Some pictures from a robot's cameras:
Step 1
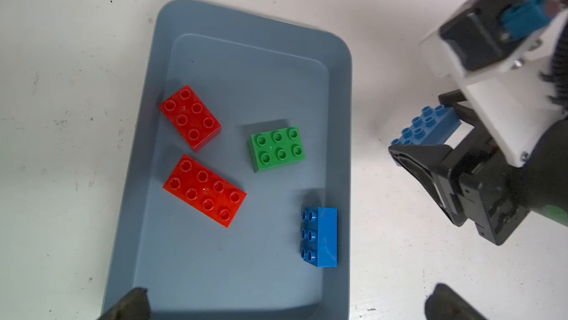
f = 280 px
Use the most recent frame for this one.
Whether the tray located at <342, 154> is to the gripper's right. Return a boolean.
True
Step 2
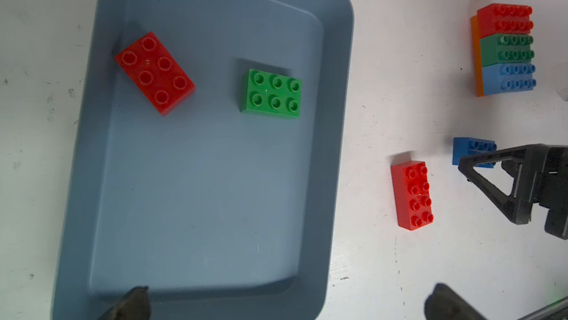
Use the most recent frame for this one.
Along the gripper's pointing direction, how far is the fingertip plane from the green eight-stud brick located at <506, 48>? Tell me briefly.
Roughly 273 mm.
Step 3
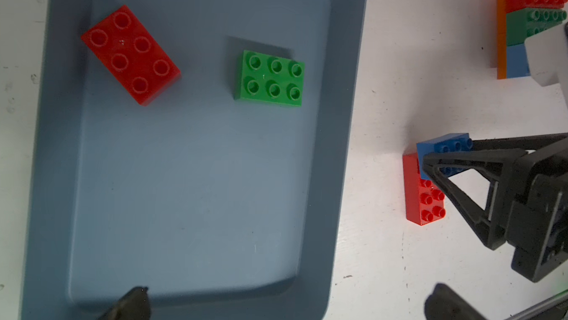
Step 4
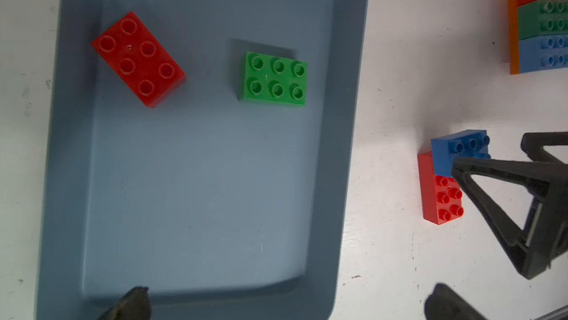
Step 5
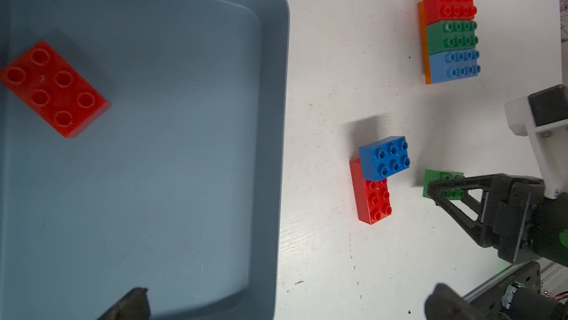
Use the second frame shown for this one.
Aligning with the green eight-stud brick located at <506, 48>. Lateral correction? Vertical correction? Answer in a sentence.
Shift 250 mm to the right and 29 mm up.
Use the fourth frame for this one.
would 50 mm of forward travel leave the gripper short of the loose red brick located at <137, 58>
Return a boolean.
True
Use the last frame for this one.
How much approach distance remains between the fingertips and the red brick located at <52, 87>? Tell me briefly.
Around 105 mm to go.
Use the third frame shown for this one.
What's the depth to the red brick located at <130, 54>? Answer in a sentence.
The depth is 171 mm.
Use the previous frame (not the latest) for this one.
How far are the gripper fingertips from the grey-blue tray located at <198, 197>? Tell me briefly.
140 mm.
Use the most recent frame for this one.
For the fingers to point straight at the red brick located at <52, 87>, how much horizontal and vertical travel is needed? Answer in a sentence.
Move 146 mm to the left and 37 mm up.
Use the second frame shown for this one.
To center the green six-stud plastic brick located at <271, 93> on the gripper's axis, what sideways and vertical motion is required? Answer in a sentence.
Shift 16 mm to the left and 14 mm up.
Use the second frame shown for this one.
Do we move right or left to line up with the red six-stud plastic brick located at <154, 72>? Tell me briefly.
From what I can see, left.
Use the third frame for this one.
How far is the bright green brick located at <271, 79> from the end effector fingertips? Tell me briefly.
Roughly 144 mm.
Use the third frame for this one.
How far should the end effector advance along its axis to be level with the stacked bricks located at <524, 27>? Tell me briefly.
Roughly 241 mm.
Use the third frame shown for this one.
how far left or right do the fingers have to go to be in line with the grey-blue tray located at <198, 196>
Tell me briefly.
Just about 70 mm to the left.
